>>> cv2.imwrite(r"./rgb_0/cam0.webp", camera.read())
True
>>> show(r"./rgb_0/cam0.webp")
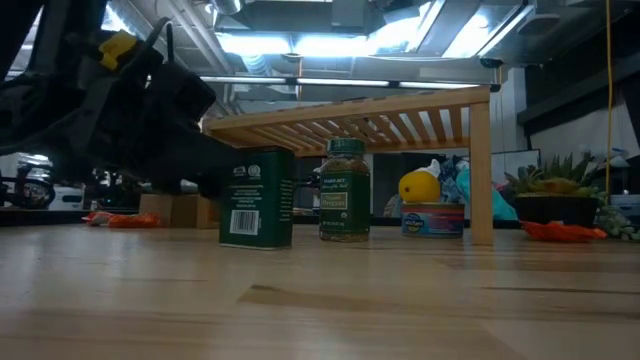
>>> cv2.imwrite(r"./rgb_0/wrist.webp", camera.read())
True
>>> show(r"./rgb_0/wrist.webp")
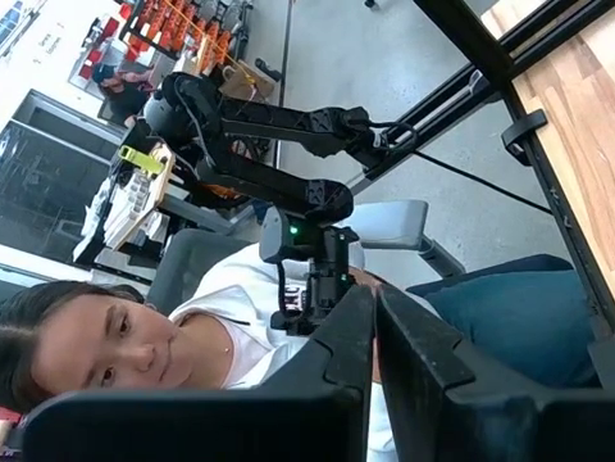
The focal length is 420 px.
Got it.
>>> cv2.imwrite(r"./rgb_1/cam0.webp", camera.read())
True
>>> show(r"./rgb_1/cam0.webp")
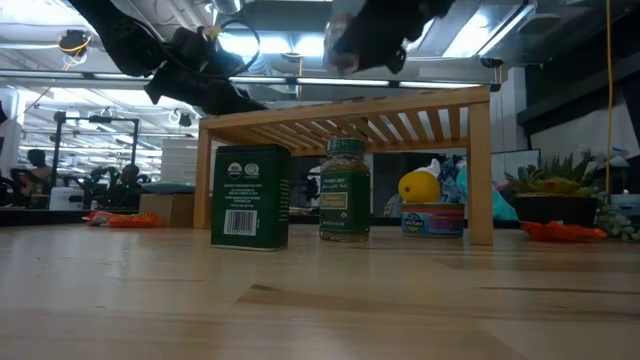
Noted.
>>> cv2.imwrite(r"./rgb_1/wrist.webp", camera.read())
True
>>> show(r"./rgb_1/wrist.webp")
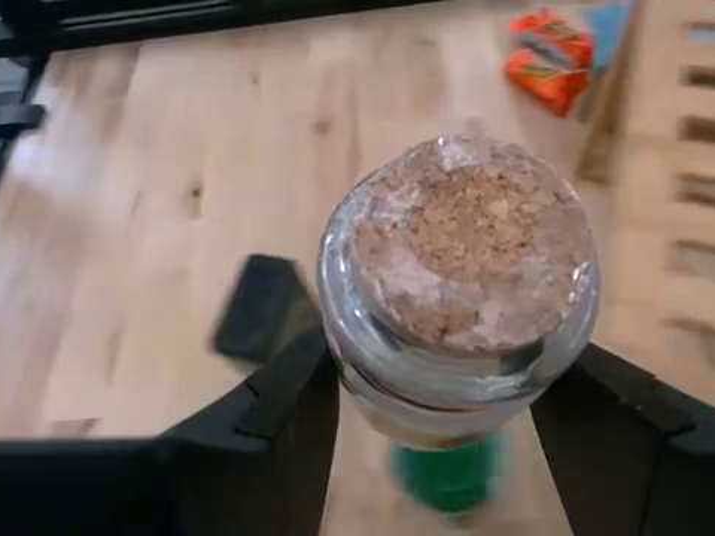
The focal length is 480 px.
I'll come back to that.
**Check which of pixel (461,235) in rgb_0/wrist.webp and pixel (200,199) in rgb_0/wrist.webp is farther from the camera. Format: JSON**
{"value": "pixel (200,199) in rgb_0/wrist.webp"}

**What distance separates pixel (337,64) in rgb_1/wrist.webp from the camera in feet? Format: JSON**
{"value_ft": 1.5}

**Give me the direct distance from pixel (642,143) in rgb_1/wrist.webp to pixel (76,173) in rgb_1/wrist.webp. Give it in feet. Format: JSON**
{"value_ft": 1.4}

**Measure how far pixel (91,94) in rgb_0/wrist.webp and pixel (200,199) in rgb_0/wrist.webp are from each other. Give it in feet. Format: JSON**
{"value_ft": 6.0}

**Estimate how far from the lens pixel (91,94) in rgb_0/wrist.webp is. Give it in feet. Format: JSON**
{"value_ft": 13.7}

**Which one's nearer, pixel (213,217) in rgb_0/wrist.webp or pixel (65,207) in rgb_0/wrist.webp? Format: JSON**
{"value": "pixel (213,217) in rgb_0/wrist.webp"}

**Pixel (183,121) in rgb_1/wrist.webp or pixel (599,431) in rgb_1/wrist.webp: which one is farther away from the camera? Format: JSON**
{"value": "pixel (183,121) in rgb_1/wrist.webp"}

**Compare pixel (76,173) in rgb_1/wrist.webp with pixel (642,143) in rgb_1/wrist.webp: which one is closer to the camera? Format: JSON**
{"value": "pixel (642,143) in rgb_1/wrist.webp"}

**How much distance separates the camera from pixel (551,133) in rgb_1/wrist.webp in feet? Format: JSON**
{"value_ft": 1.2}

